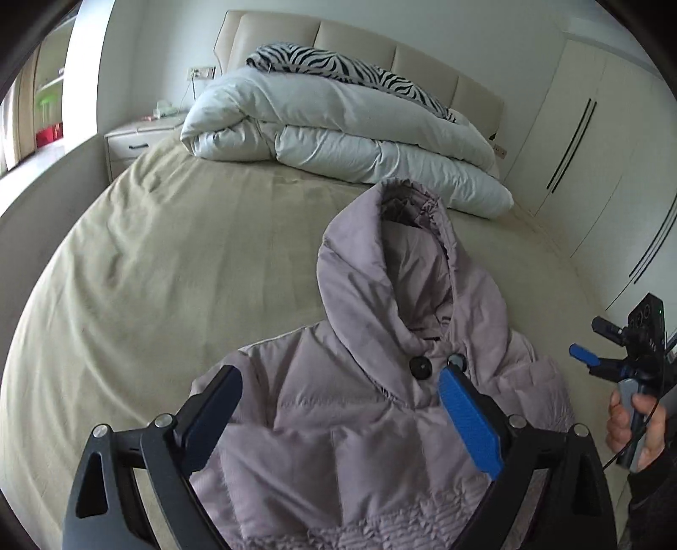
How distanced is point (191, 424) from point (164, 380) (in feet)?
0.53

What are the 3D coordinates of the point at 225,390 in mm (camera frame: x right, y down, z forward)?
(-44, 39, 90)

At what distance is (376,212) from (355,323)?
0.492ft

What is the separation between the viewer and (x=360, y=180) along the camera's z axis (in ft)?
1.93

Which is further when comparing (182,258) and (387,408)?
(182,258)

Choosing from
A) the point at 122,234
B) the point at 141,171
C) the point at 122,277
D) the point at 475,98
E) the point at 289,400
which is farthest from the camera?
the point at 475,98

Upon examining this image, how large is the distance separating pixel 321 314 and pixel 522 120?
7.373ft

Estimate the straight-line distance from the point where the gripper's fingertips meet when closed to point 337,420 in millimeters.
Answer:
79

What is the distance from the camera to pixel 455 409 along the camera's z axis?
90 mm

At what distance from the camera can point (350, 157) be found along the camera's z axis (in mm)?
540

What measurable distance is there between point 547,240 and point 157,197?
52.56 inches

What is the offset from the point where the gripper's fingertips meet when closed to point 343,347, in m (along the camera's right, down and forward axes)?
(0.005, 0.014, 0.094)

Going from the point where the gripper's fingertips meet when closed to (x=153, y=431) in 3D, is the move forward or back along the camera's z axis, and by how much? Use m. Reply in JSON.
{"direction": "back", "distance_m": 0.074}

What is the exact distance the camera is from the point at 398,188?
353mm

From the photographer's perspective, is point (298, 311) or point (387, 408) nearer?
point (387, 408)

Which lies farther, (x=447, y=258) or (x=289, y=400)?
(x=447, y=258)

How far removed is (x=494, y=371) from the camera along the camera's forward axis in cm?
24.6

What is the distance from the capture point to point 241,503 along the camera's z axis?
0.390ft

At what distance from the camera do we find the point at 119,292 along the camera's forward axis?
0.709 ft

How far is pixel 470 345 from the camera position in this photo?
25.7 centimetres

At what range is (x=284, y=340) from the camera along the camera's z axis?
222mm

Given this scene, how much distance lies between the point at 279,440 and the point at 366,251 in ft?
0.70

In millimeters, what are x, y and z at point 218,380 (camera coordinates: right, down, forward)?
(-47, 35, 90)

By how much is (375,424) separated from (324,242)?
21.8 cm

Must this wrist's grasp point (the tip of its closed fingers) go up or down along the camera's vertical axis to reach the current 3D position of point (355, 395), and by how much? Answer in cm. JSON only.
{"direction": "down", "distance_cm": 5.0}

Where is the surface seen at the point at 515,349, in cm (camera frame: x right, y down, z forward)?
(22.6, 7.4, 26.8)

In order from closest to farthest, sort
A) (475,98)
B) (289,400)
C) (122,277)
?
(289,400) → (122,277) → (475,98)
